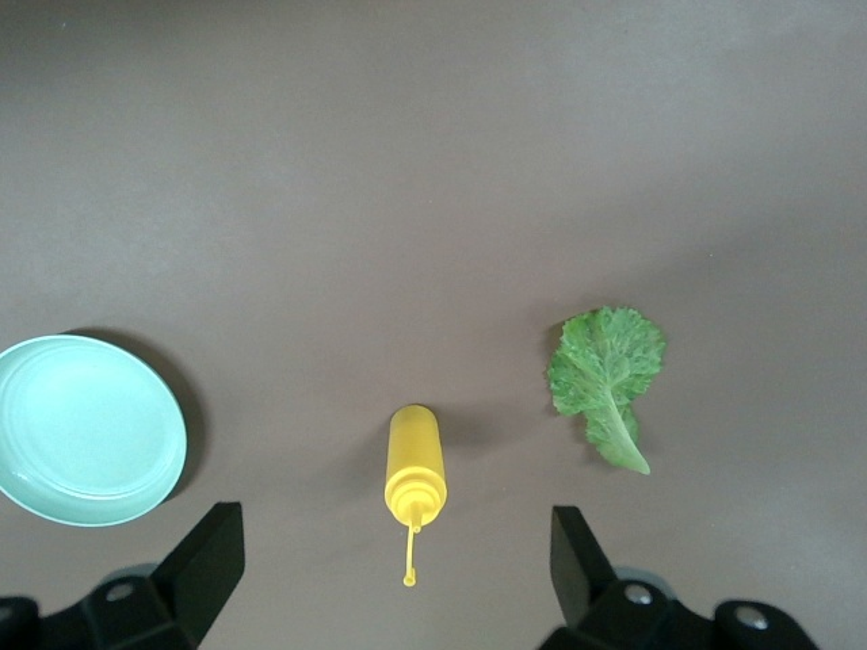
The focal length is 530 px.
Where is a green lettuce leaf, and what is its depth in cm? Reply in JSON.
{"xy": [606, 359], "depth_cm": 50.4}
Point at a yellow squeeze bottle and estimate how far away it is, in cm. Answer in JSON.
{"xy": [416, 473], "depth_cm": 39.9}
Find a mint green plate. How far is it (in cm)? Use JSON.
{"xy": [91, 420], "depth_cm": 51.4}
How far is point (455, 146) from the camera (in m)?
0.47
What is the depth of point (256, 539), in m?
0.56
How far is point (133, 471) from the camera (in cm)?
52.8
